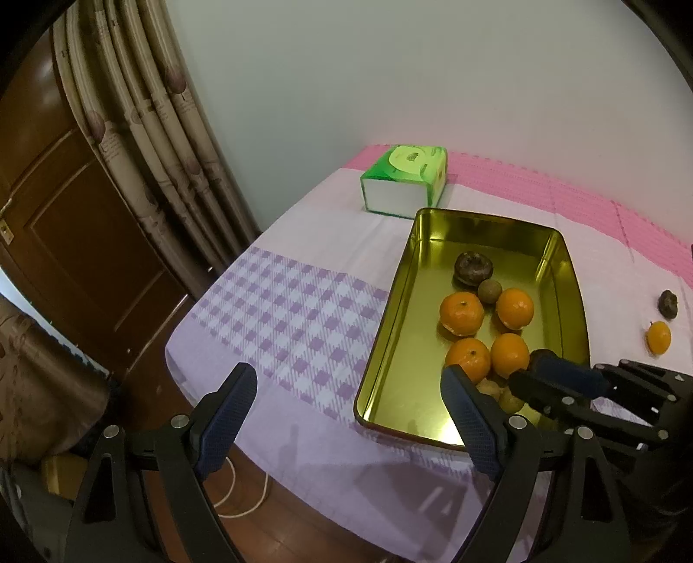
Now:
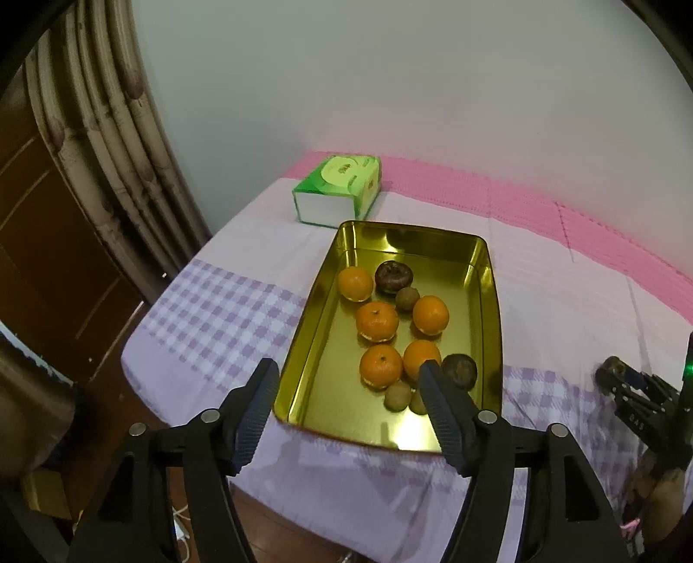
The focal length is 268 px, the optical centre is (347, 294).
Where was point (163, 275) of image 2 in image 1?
[209, 269]
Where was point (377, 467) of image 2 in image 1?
[458, 471]
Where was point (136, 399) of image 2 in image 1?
[174, 392]
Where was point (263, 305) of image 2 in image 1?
[333, 295]
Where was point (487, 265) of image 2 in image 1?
[565, 259]
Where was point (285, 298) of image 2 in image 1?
[358, 288]
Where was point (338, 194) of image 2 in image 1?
[410, 181]
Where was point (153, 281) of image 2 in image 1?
[199, 275]
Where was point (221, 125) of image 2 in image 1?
[271, 119]
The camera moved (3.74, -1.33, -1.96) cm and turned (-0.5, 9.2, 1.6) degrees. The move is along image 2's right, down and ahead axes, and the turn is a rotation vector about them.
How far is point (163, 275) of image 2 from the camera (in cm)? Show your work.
Same point in image 1: (209, 269)
Lens distortion: too large to triangulate
Depth by eye ~ 96.0 cm
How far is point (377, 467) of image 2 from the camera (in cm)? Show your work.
Same point in image 1: (458, 471)
Lens distortion: too large to triangulate
Depth by eye ~ 19.3 cm
